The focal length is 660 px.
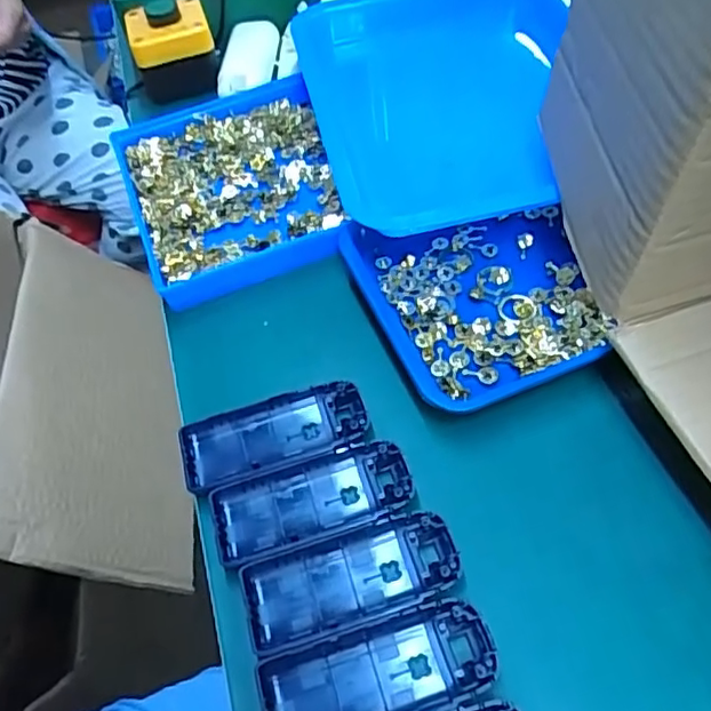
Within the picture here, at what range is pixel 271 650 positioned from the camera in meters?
0.303

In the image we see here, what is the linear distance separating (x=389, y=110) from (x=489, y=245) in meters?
0.301

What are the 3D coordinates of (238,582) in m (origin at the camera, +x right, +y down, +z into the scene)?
(-0.059, 0.114, 0.332)

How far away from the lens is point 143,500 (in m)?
0.546

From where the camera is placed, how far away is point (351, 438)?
366 millimetres

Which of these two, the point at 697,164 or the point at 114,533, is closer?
the point at 697,164

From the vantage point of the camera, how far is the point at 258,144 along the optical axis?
53.8 centimetres

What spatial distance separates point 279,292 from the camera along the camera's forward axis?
1.499ft

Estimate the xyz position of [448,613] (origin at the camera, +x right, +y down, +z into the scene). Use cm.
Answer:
(4.4, 12.1, 30.8)

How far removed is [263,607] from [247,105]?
41.4 cm

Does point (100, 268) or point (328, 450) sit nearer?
point (328, 450)

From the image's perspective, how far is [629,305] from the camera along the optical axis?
33.5cm

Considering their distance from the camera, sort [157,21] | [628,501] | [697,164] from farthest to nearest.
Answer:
[157,21], [628,501], [697,164]

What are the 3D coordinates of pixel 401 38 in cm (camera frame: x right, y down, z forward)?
(4.1, -28.1, 58.7)

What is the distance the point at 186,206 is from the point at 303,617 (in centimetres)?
31.5

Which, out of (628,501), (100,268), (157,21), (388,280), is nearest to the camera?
(628,501)

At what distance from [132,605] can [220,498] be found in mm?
386

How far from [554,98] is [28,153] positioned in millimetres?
769

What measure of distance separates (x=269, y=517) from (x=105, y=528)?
0.689ft

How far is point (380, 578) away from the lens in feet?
1.089

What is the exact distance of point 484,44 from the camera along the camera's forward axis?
61.2cm

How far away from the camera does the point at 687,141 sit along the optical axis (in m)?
0.265

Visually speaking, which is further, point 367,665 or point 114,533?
point 114,533
